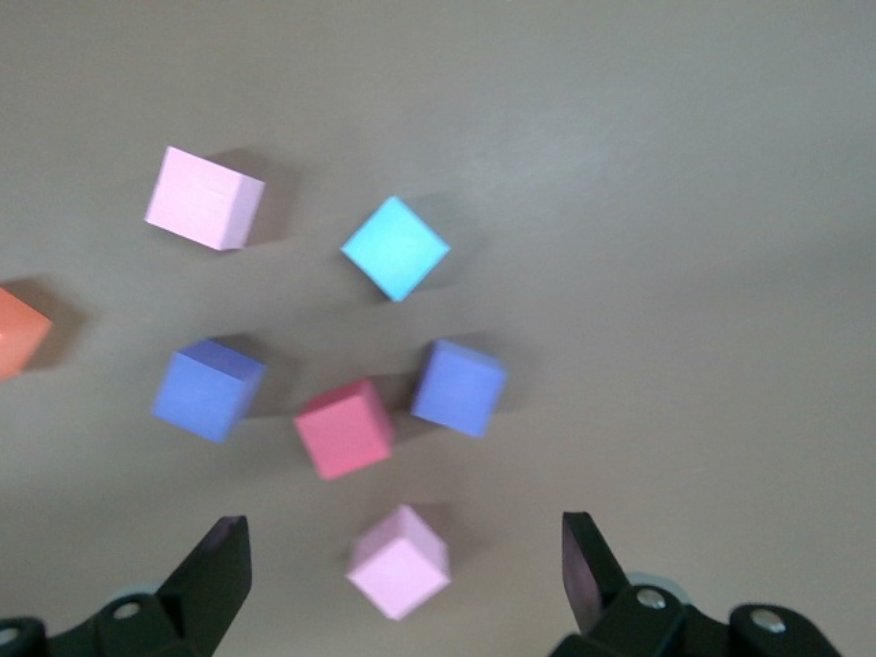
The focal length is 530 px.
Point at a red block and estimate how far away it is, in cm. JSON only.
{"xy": [345, 427], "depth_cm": 44.4}
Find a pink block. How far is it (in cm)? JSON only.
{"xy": [205, 201], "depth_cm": 40.8}
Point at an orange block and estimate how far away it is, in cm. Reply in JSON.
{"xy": [25, 327], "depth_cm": 45.4}
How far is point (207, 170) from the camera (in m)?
0.40
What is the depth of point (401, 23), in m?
0.44
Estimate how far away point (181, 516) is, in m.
0.52
